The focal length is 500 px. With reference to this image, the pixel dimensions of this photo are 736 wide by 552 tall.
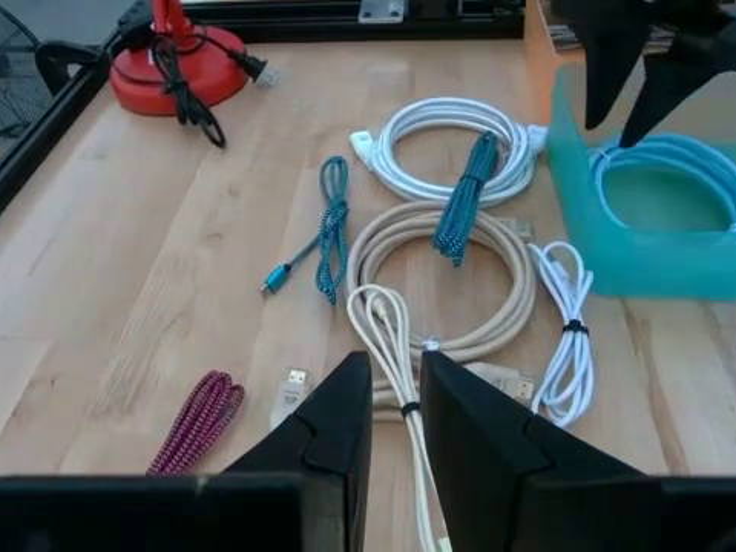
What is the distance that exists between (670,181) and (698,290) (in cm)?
12.1

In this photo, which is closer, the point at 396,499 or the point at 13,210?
the point at 396,499

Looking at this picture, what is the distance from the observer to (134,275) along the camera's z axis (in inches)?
14.10

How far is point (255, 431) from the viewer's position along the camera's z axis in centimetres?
27.9

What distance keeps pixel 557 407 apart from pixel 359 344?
11.9cm

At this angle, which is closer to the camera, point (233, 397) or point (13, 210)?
point (233, 397)

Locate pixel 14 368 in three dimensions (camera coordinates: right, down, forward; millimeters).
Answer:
(-230, 60, 310)

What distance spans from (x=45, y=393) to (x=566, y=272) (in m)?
0.336

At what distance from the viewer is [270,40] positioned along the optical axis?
0.582 m

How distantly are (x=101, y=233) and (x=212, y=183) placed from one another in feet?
0.320

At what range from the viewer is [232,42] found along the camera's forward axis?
0.527 meters

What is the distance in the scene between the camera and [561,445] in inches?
2.60

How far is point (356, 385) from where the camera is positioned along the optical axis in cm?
8.6

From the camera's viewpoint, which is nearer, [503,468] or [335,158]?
[503,468]

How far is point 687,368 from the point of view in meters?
0.295

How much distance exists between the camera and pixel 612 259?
30.4 centimetres

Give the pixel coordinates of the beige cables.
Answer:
[442, 262]

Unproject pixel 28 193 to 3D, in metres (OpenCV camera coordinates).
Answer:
(-0.300, -0.073, 0.423)
